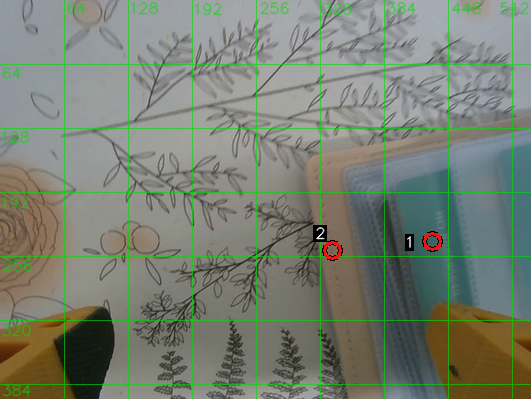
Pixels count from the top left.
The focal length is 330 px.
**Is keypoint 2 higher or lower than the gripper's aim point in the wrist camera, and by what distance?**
8 mm up.

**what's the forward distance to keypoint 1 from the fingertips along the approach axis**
Approximately 17 mm.

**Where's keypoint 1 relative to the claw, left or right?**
Right.

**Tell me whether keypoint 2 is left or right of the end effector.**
Right.

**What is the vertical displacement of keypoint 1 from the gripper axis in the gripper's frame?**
16 mm up.

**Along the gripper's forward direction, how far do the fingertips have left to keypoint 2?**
Approximately 24 mm.

